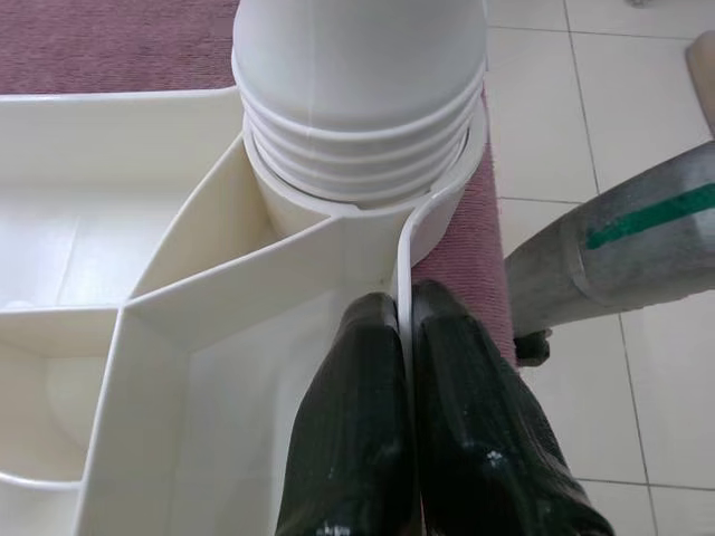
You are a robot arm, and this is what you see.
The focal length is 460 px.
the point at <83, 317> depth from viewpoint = 0.132 m.
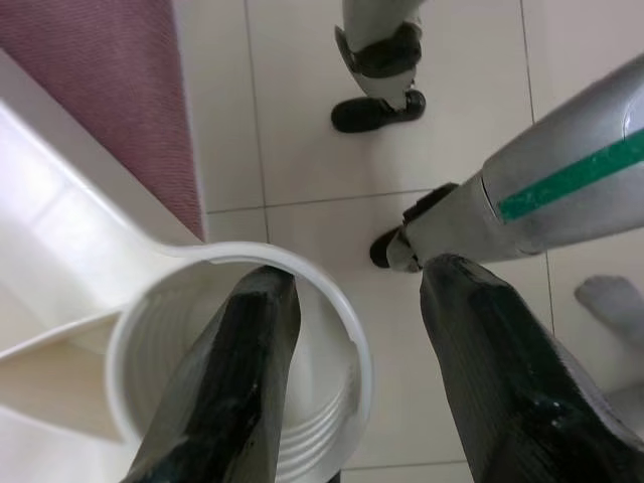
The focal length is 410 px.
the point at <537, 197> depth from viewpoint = 0.261 m.
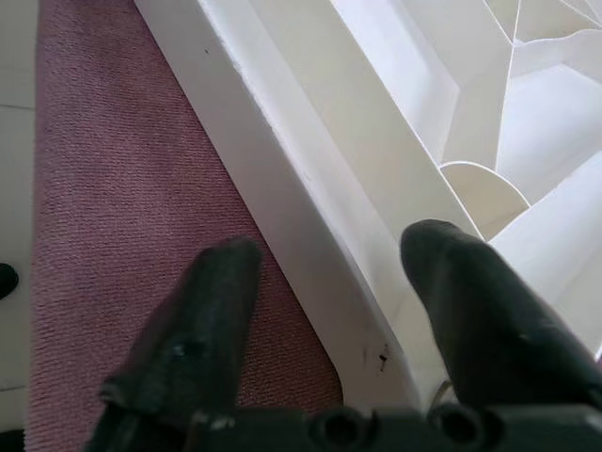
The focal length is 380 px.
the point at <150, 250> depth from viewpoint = 0.118 m.
